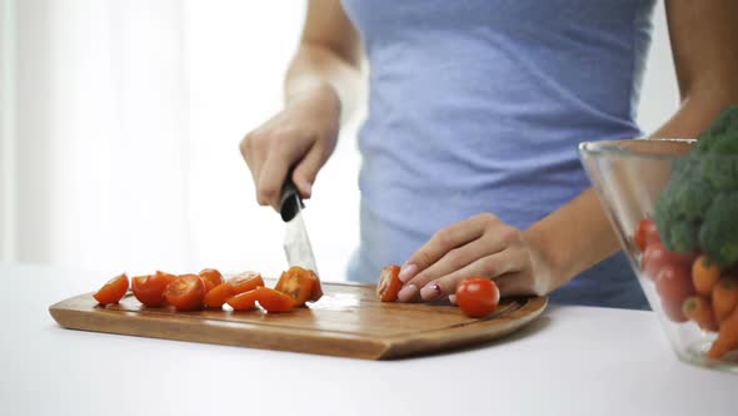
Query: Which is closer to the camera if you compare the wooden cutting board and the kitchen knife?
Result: The wooden cutting board.
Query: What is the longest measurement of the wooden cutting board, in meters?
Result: 0.342 m.
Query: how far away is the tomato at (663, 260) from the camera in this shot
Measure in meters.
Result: 0.822 m.
